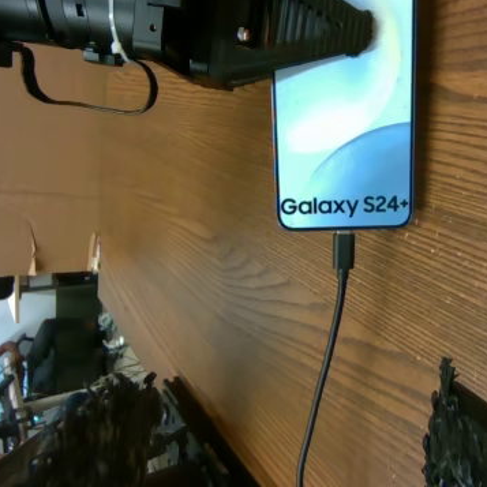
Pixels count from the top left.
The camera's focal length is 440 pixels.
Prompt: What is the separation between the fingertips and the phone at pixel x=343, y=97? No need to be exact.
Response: About 7 in straight-line.

